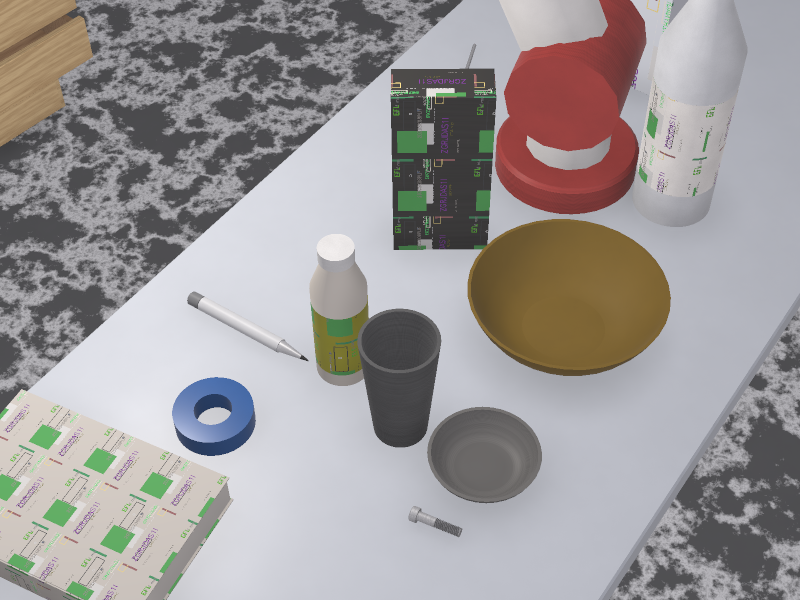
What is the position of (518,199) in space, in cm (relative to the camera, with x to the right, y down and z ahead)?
(11.6, -9.8, 124.2)

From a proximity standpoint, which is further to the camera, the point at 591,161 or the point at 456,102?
the point at 591,161

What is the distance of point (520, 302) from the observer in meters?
1.151

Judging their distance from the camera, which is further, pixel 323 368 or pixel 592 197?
pixel 592 197

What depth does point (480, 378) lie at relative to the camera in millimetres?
1101

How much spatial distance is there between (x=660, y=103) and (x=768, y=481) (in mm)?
798

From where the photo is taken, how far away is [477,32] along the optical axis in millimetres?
1427

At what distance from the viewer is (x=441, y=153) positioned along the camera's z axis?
1.112 m

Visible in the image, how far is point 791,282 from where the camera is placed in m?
1.172

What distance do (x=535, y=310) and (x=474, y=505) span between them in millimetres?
212

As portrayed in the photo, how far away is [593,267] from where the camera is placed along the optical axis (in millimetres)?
1159

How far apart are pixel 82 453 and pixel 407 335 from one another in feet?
0.907

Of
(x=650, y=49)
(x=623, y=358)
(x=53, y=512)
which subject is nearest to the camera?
(x=53, y=512)

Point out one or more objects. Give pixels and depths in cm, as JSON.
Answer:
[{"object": "marker", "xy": [242, 325], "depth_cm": 112.8}]

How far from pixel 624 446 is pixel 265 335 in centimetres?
32.5

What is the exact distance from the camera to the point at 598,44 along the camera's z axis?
44.36 inches

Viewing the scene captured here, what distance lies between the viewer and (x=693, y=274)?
1.180 m

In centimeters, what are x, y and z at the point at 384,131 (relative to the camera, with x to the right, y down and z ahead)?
(-1.6, -17.5, 131.7)
